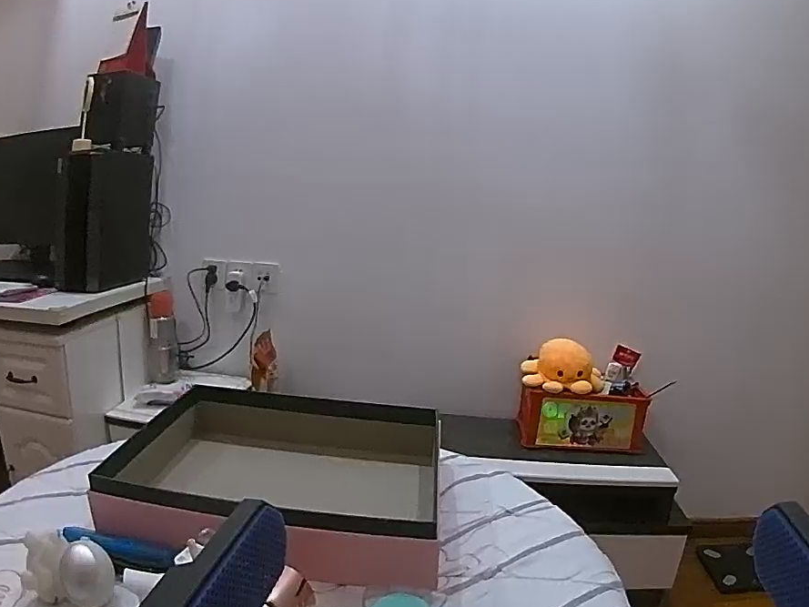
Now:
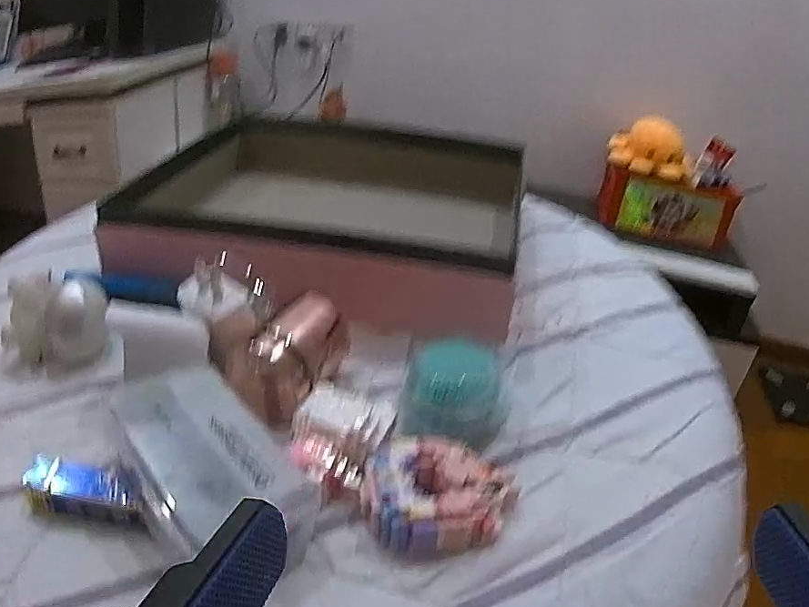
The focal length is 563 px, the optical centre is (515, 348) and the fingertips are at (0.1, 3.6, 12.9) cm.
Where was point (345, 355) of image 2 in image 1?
out of view
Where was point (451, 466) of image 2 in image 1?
out of view
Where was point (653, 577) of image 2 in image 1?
out of view
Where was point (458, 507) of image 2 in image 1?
out of view
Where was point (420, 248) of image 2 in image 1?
[360, 519]
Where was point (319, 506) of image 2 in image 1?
out of view
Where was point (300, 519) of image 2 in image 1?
out of view
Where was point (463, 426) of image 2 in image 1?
out of view
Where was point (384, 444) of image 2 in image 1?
out of view
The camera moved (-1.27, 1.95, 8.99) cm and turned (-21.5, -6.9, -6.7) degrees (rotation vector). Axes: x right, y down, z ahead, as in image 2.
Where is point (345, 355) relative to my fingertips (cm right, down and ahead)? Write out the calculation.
Same point in image 1: out of view, so can't triangulate
Depth ~ 27.3 cm
Right of the camera ~ -8.5 cm
Down from the camera ~ 0.4 cm
From the fingertips = (right, down, depth) - fingertips = (-8.5, 0.4, 27.3) - (0.1, 3.6, 12.9) = (-8.6, -3.2, 14.4) cm
Is that point where the fingertips would close? no
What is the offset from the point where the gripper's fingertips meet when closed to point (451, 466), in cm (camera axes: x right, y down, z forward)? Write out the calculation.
Same point in image 1: out of view, so can't triangulate
Depth ~ 22.0 cm
Right of the camera = (x - centre x) * depth / focal length = (451 - 515) * 22.0 / 563 = -2.5 cm
Down from the camera = (y - centre y) * depth / focal length = (466 - 348) * 22.0 / 563 = 4.6 cm
From the fingertips = (right, down, depth) - fingertips = (-2.5, 4.6, 22.0) - (0.1, 3.6, 12.9) = (-2.6, 1.0, 9.1) cm
Is that point where the fingertips would close? no
